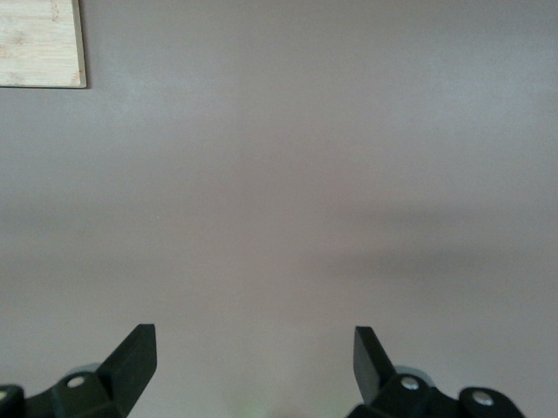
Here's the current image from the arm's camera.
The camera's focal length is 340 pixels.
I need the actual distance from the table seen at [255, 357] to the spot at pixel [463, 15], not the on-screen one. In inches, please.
25.7 inches
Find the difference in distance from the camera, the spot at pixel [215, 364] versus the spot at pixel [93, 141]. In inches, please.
3.4 inches
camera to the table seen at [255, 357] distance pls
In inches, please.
24.3 inches
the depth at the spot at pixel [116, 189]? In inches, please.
21.6 inches
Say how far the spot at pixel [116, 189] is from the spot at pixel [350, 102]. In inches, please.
15.8 inches
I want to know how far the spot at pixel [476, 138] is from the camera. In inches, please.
20.8 inches
